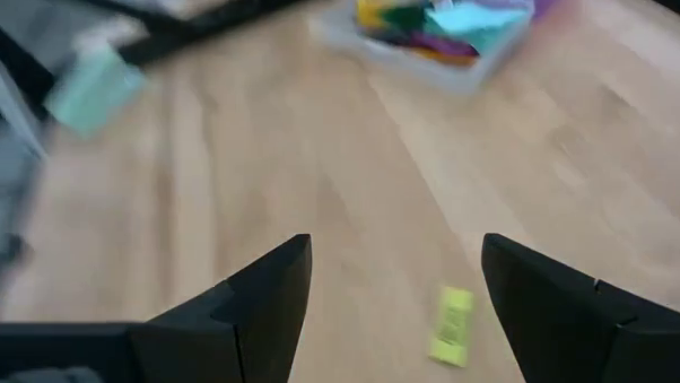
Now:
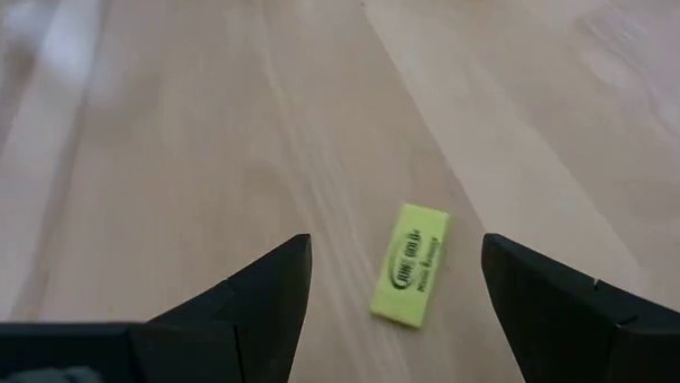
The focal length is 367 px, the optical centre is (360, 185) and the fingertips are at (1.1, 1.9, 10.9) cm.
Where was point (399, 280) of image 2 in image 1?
[446, 337]
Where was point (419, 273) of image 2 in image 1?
[458, 334]
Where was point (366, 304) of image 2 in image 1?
[428, 352]
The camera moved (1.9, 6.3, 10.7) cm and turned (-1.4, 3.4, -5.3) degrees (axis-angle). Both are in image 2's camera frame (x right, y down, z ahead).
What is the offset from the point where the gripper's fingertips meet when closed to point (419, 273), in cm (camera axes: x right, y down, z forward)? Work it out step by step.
Match in image 1: (458, 334)
Lens distortion: small
With the camera's turn undone = (458, 334) rotated by (1.4, -3.4, 5.3) degrees = (421, 329)
Parallax in y = 329 - 273 = 56 px
Pixels from centre = 329 - 185 = 144 px
Depth = (focal length * move down - pixels from centre * move ahead) / parallax = (367 * 6.3 - 144 * 10.7) / 56 = (2312.1 - 1540.8) / 56 = 771.3 / 56 = 13.8 cm
Right of the camera = (x - centre x) * depth / focal length = (419 - 360) * 13.8 / 367 = 2.2 cm
Down from the camera = (y - centre y) * depth / focal length = (273 - 185) * 13.8 / 367 = 3.3 cm
From the fingertips = (right, down, depth) - fingertips = (2.2, 3.3, 13.8) - (1.1, 1.9, 10.9) = (1.1, 1.4, 2.9) cm
Between the fingers? no
